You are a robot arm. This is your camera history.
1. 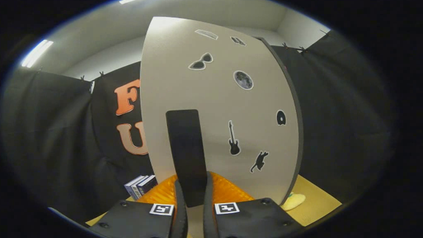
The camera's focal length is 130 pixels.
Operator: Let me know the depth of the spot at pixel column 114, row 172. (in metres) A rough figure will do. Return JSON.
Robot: {"result_m": 0.80}
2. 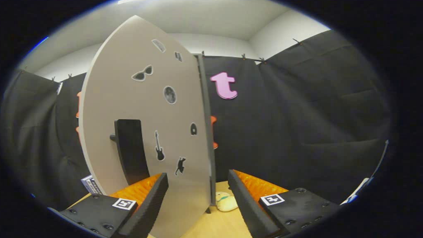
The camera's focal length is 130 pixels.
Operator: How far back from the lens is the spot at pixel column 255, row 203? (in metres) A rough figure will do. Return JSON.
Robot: {"result_m": 0.08}
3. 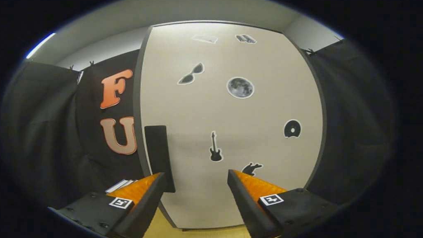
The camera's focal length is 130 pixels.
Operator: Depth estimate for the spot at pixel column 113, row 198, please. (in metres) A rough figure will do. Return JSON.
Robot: {"result_m": 0.06}
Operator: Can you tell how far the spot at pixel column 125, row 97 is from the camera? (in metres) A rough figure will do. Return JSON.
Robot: {"result_m": 0.81}
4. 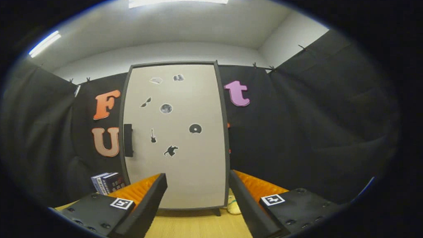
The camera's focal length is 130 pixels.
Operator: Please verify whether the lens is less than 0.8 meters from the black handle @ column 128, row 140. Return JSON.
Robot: {"result": true}
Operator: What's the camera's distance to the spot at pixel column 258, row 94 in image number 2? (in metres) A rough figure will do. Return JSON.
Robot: {"result_m": 1.08}
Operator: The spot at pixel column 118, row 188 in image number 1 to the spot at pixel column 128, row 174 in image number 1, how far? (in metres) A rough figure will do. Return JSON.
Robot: {"result_m": 0.20}
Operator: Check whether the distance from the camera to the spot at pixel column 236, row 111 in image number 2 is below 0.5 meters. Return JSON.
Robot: {"result": false}
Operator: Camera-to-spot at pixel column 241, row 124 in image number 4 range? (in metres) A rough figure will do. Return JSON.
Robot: {"result_m": 0.97}
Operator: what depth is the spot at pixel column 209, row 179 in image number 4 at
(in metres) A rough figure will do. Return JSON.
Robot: {"result_m": 0.43}
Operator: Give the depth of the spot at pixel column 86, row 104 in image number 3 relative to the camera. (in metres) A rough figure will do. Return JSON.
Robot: {"result_m": 0.77}
